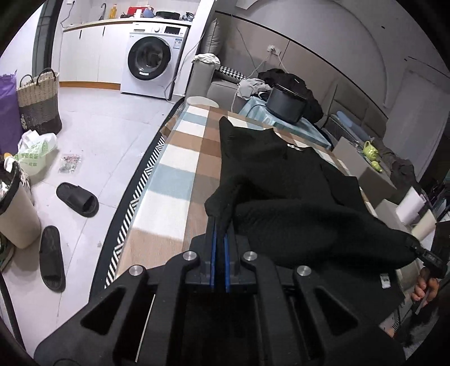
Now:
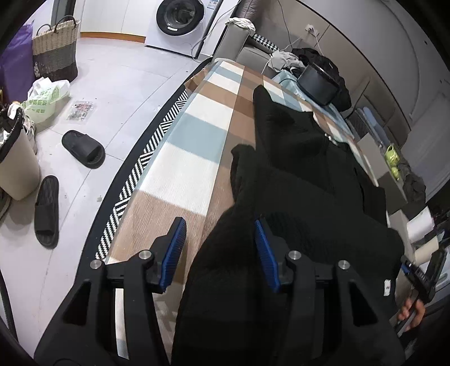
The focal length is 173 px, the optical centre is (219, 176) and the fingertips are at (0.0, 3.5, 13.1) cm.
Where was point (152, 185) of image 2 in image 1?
[142, 222]
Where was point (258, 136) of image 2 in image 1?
[223, 168]
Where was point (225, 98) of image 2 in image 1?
[193, 144]
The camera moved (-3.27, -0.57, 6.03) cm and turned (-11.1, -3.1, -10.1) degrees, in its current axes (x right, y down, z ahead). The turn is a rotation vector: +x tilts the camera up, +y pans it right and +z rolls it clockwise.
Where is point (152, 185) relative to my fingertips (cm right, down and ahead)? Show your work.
Match in image 1: (142, 222)
Lens distortion: too large to triangulate
Estimated depth ≈ 16.5 cm
Right of the camera ≈ -6.8 cm
Down from the camera ≈ 0.9 cm
Offset = (right, down, depth) − fingertips = (-6.8, 0.9, 16.5) − (0.0, 3.5, 13.1) = (-6.8, -2.6, 3.4) cm
If I closed now, would that point be between the fingertips? no
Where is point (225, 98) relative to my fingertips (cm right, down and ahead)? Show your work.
Match in image 1: (193, 144)
Lens distortion: too large to triangulate
Estimated depth ≈ 31.2 cm
Right of the camera ≈ 1.3 cm
Down from the camera ≈ -15.1 cm
Offset = (right, down, depth) − fingertips = (1.3, -15.1, 31.2) − (0.0, 3.5, 13.1) = (1.3, -18.6, 18.1) cm
If I closed now, would that point be between the fingertips? no
